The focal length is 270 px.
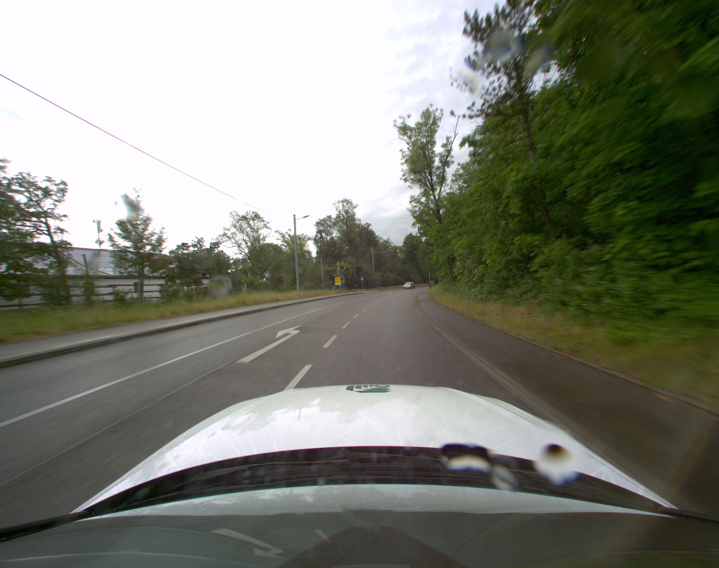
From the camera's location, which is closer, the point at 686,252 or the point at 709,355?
the point at 709,355

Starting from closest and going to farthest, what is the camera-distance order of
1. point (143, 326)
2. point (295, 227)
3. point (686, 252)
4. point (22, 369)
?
point (686, 252) → point (22, 369) → point (143, 326) → point (295, 227)

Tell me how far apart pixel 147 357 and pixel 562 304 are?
9386 millimetres

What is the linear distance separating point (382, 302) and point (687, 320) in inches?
709

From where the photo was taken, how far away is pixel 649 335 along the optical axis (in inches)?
155

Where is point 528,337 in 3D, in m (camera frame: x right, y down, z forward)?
(3.52, 1.18, 5.78)

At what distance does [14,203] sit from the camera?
1201cm

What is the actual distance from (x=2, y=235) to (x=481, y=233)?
2227 cm

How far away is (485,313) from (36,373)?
1059 centimetres

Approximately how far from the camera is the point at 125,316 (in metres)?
12.0

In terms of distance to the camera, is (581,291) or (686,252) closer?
(686,252)

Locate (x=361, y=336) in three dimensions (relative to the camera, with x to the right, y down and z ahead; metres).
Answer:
(-0.09, 1.54, 7.82)

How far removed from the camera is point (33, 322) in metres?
9.01

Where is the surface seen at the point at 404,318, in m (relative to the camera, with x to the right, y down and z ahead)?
(1.72, 1.54, 11.60)

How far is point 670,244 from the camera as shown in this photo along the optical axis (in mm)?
4776

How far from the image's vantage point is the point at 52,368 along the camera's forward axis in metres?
4.96

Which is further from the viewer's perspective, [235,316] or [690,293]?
[235,316]

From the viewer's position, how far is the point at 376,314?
13356mm

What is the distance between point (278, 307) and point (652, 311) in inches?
663

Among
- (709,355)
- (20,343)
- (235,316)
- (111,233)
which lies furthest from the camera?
(111,233)

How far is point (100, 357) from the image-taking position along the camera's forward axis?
5.82 meters

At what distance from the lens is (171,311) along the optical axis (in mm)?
13841

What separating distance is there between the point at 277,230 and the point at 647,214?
80.7m
